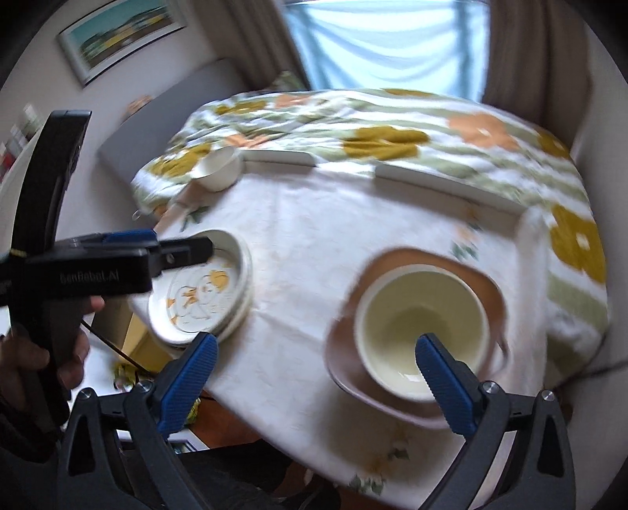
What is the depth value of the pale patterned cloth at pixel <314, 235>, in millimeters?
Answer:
about 326 millimeters
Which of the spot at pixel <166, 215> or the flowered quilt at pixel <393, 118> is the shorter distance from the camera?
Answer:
the spot at pixel <166, 215>
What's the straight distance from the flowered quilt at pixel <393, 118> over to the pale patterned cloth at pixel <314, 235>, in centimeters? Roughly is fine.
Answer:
about 74 centimeters
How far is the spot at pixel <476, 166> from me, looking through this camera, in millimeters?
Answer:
about 542 millimeters
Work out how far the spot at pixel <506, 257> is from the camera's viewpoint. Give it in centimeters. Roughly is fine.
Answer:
about 23 centimeters
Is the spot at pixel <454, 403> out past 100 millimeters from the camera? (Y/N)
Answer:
N
